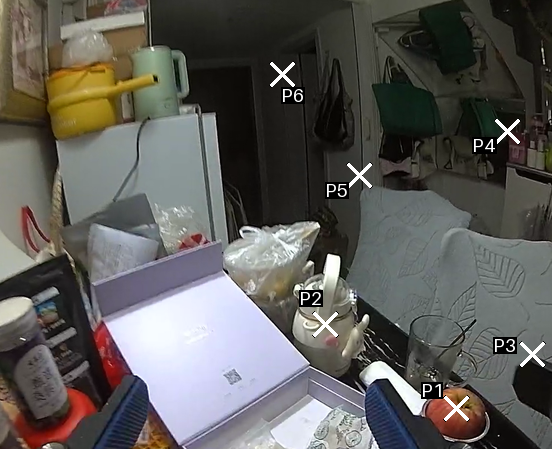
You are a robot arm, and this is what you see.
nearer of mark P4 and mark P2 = mark P2
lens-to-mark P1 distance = 0.32 metres
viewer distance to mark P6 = 3.35 metres
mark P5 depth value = 2.21 metres
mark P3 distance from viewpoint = 0.46 metres
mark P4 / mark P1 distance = 2.46 metres
